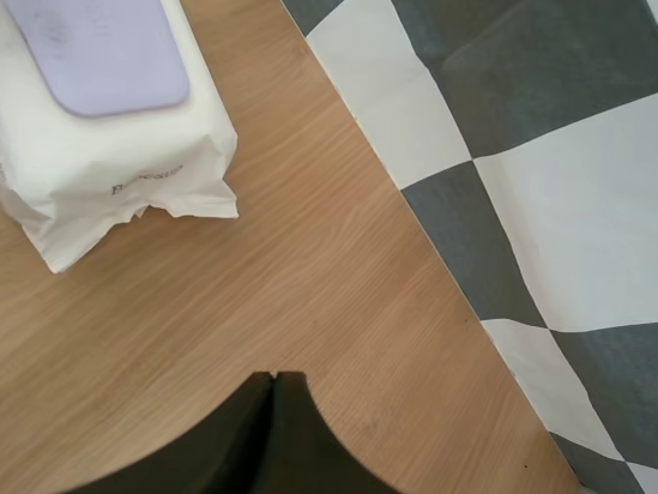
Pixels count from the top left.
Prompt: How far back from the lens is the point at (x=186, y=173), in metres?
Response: 0.260 metres

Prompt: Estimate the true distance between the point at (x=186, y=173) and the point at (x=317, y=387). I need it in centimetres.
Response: 18.0 centimetres

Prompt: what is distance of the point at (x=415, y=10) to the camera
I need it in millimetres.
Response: 330 millimetres

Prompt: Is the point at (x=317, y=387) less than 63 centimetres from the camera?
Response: Yes

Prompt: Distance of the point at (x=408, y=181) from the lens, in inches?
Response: 16.5 inches

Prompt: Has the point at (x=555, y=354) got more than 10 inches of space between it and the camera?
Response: Yes

